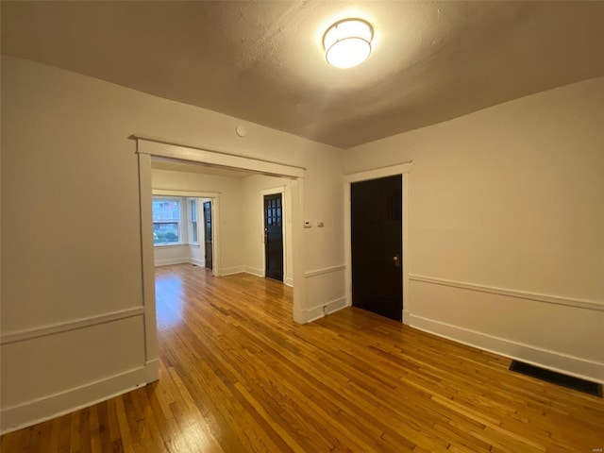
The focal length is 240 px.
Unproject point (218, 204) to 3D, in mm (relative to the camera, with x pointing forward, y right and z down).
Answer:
(6449, -2248, -597)

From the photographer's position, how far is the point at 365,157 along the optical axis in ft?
12.5

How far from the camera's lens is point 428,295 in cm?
316

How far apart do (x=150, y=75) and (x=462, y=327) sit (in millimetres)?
4083

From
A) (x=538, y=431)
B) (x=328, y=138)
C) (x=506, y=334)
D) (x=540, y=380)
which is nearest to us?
(x=538, y=431)

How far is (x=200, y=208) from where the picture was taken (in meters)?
7.73

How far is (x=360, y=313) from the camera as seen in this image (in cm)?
383

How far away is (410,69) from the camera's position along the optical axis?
1896 mm

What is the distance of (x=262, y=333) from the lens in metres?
3.13

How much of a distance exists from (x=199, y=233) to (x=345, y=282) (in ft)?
18.6

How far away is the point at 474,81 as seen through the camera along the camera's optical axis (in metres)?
2.09

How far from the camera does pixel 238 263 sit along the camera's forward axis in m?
6.87

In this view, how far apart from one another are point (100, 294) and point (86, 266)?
0.26m

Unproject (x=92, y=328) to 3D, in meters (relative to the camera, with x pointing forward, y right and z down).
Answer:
(1.96, -1.72, 0.84)

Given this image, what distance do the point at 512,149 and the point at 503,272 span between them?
130cm

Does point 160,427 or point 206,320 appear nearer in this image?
point 160,427

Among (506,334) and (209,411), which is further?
(506,334)

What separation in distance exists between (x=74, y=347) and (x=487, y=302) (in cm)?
396

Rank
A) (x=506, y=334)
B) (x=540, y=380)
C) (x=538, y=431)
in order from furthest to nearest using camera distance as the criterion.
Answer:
(x=506, y=334) > (x=540, y=380) > (x=538, y=431)

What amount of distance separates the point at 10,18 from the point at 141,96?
825mm

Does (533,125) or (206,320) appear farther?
(206,320)

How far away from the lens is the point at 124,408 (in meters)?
1.91

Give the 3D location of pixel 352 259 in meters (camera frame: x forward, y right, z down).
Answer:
(4.12, 0.87, 0.56)
